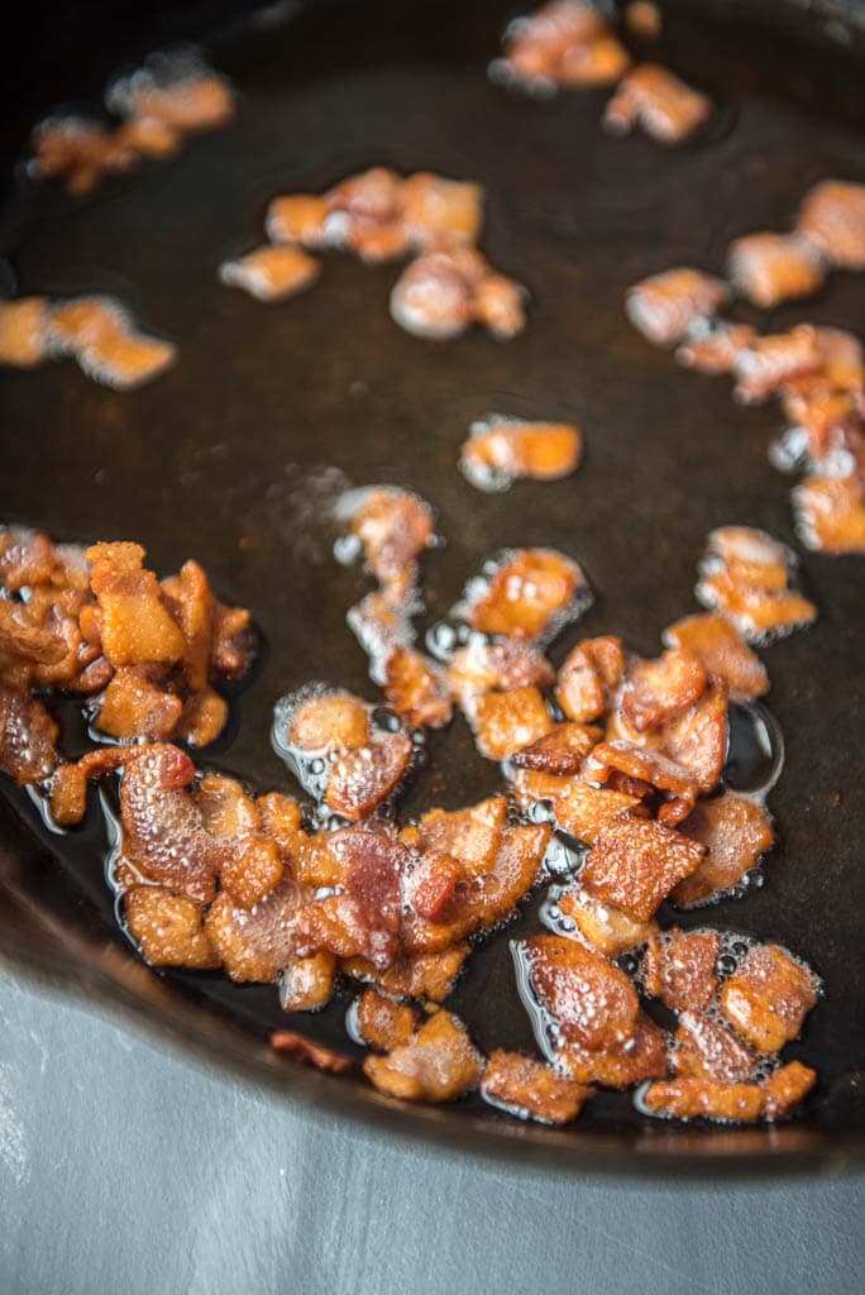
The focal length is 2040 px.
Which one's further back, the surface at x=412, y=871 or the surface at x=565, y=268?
surface at x=565, y=268
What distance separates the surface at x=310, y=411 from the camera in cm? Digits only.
31.6
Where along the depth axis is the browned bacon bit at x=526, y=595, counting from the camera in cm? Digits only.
29.4
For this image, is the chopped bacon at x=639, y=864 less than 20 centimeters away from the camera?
no
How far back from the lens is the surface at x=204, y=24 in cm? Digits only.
37.0
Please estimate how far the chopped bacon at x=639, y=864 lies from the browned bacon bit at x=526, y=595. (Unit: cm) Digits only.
5.0
